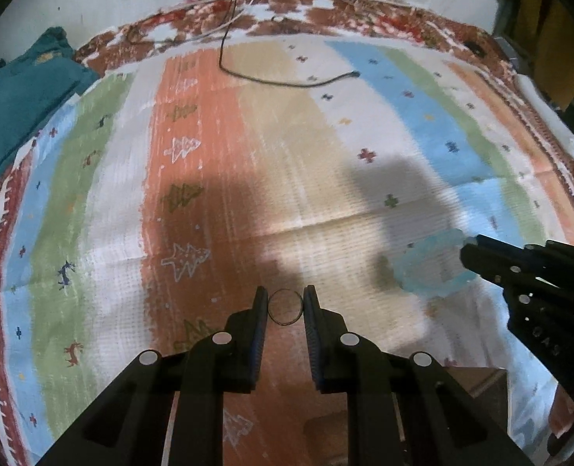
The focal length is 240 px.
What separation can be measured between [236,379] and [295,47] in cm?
47.8

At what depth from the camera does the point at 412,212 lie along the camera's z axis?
0.209m

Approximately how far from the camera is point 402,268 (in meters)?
0.187

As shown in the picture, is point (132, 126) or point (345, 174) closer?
point (345, 174)

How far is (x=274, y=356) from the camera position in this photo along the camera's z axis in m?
0.155

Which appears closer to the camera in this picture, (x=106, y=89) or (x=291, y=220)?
(x=291, y=220)

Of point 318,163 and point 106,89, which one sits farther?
point 106,89

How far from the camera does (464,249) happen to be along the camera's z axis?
131 millimetres

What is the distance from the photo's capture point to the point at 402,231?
7.90 inches

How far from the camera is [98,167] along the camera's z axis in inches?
8.58

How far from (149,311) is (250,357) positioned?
13.6 centimetres

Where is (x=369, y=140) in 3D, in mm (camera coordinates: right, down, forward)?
(93, -105, 246)

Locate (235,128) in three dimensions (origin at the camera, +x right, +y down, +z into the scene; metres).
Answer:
(-0.056, -0.116, 0.246)

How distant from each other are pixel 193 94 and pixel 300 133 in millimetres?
167

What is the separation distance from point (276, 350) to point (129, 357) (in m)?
0.119

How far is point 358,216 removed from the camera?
206 mm

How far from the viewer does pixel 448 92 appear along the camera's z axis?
336mm
